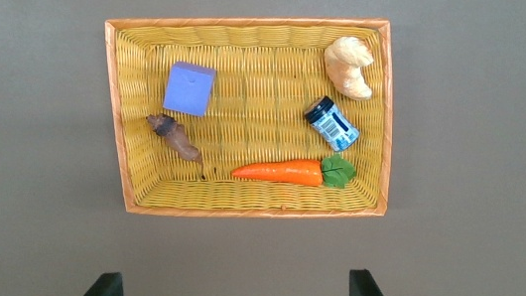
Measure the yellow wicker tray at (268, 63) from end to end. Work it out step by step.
True size ≈ 39.6 cm
Edge pixels: (113, 118), (391, 118)
Size in the image = 391 - 113 = 278 px
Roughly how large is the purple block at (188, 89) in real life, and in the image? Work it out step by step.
True size ≈ 6.9 cm
Edge pixels: (183, 112), (194, 65)
Size in the image = sqrt((194 - 183)^2 + (112 - 65)^2) = 48 px
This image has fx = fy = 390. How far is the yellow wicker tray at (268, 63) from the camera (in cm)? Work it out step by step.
Distance = focal length * true size / size in the image = 390 * 39.6 / 278 = 55.6 cm
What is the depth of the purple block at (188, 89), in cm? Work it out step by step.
Distance = focal length * true size / size in the image = 390 * 6.9 / 48 = 56.1 cm
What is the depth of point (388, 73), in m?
0.535
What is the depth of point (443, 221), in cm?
63.4
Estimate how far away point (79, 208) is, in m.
0.644
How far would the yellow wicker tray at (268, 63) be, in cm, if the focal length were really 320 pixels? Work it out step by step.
Distance = focal length * true size / size in the image = 320 * 39.6 / 278 = 45.6 cm
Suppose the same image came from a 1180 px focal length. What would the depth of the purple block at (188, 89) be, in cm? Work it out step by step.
Distance = focal length * true size / size in the image = 1180 * 6.9 / 48 = 169.6 cm
